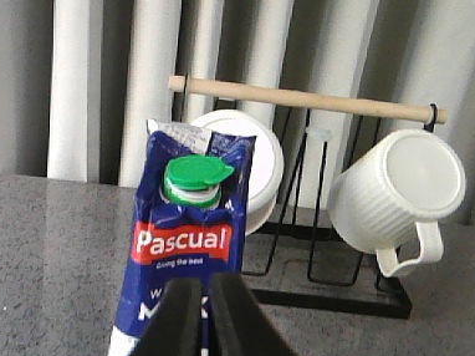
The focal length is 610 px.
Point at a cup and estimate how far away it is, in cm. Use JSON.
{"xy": [391, 198], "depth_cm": 46.1}
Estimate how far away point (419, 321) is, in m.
0.549
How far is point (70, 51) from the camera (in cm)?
65.0
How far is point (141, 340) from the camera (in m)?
0.088
